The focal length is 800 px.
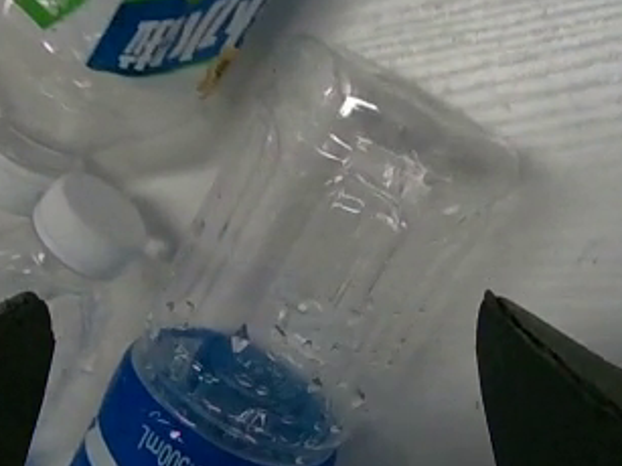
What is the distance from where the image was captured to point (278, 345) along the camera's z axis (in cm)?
24.7

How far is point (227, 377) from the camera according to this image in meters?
0.20

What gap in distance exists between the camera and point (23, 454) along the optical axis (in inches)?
5.30

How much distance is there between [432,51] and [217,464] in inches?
4.89

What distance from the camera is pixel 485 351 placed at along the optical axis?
5.77 inches

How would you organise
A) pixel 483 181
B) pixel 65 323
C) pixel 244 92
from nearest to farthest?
pixel 483 181, pixel 244 92, pixel 65 323

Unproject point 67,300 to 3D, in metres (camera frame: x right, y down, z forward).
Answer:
(-0.085, 0.024, 0.277)

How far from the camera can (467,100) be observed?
0.718ft

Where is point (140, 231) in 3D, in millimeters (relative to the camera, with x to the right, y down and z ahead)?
(-51, 0, 237)

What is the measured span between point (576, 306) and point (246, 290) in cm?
9.9

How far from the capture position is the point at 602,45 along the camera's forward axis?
20.4 centimetres

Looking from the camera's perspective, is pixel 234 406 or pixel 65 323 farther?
pixel 65 323

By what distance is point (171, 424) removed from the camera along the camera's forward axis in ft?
0.63

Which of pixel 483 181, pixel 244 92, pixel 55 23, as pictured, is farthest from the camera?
pixel 244 92

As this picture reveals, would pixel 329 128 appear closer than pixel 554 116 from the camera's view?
No

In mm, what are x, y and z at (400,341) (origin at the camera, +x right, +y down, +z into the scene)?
(26, 31, 231)

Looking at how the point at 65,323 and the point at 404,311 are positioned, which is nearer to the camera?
the point at 404,311

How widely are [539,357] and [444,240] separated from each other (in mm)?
112

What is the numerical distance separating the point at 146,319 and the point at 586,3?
0.543 feet

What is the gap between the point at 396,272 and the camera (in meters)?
0.23

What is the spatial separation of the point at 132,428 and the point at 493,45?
0.14 meters

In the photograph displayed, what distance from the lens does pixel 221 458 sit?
190 millimetres

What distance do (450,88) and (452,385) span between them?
8.4 centimetres
